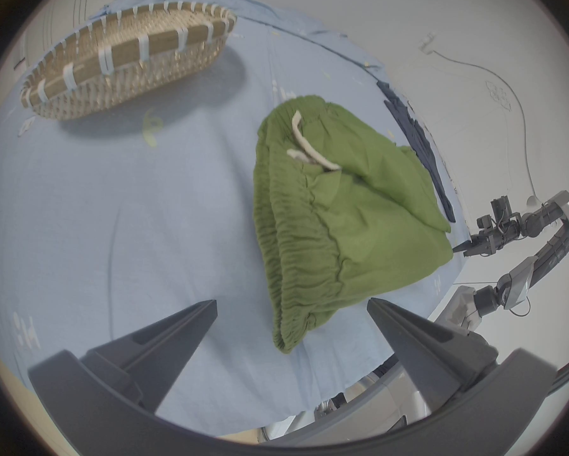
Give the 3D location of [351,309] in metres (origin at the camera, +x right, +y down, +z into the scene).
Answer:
(0.067, 0.083, 0.149)

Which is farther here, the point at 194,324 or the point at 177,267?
the point at 177,267

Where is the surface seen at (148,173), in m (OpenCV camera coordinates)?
(-0.110, -0.043, 0.106)

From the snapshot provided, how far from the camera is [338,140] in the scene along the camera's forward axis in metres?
0.15

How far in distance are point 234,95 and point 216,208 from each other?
0.498 feet

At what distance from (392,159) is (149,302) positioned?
0.27 m

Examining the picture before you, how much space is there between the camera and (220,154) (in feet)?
0.45

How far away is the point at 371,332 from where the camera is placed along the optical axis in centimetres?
15.2

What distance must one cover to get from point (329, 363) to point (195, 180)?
0.658ft

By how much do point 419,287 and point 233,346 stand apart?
0.29m

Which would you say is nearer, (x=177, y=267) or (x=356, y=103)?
(x=177, y=267)

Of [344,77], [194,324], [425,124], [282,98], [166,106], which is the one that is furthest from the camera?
[425,124]

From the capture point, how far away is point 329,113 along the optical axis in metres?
0.15

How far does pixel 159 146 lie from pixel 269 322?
0.17 metres

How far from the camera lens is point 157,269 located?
3.72 inches

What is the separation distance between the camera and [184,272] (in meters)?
0.10

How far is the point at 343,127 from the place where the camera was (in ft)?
0.49

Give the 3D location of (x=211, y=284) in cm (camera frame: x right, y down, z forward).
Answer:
(-5.2, 4.0, 10.7)

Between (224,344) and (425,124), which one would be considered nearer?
(224,344)

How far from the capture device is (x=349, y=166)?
154mm

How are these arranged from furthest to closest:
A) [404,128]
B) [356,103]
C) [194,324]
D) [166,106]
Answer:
[404,128]
[356,103]
[166,106]
[194,324]

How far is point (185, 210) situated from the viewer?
0.370 ft

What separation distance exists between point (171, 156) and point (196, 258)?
8.9 centimetres
